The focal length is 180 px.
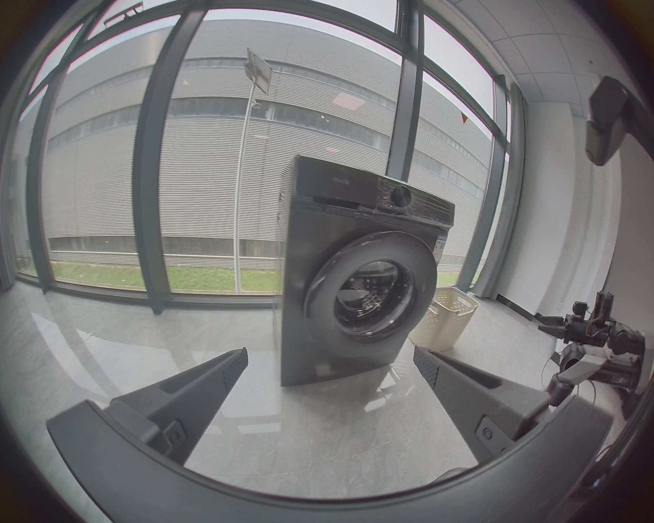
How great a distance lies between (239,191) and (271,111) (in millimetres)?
486

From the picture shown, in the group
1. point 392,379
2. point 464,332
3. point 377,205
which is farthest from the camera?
point 464,332

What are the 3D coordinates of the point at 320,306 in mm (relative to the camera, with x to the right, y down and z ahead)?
(-16, 122, 468)

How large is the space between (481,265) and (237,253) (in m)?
2.623

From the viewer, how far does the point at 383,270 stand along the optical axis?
604 millimetres

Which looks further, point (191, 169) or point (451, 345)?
point (451, 345)

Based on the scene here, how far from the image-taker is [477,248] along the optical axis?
1691 millimetres

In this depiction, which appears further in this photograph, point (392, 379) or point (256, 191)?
point (256, 191)

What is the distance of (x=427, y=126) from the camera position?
1.001m

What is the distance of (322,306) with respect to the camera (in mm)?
472

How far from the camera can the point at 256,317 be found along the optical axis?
1041 mm

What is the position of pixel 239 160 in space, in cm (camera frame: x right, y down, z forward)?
(-46.9, -54.8, 82.4)

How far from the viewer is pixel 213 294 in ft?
3.449

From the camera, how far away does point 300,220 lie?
0.400 metres

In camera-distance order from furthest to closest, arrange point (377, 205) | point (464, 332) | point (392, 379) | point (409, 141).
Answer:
1. point (464, 332)
2. point (409, 141)
3. point (392, 379)
4. point (377, 205)

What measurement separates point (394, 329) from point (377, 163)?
1.023 metres

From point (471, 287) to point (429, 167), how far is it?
1730 millimetres

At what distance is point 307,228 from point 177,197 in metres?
0.915

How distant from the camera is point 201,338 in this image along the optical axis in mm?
777

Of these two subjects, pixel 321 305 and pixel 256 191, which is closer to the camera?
pixel 321 305

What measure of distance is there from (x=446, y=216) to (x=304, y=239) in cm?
50.1

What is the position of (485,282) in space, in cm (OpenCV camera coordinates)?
(198.9, 26.8, 172.2)

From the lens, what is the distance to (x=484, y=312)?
146.3cm
